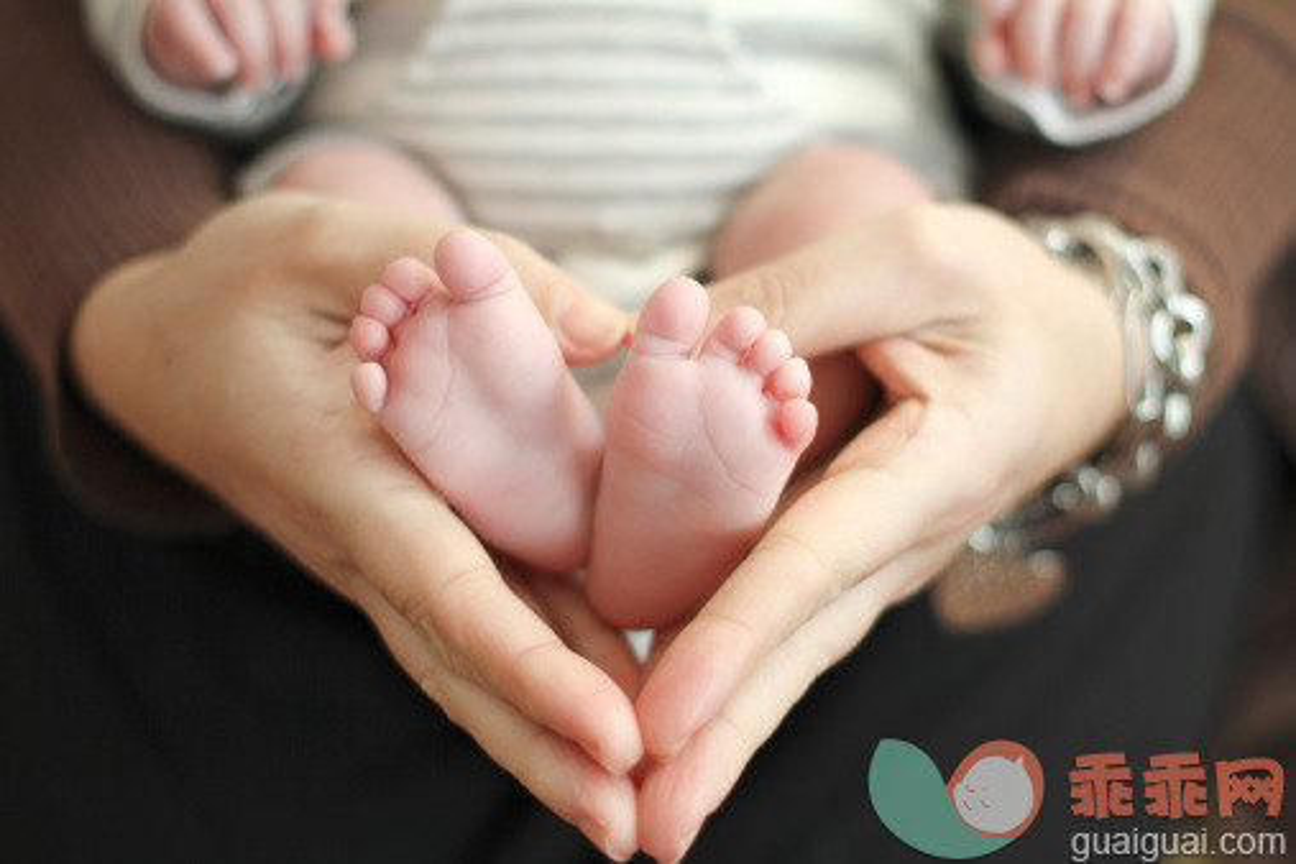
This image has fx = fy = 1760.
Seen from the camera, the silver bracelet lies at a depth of 37.9 cm.
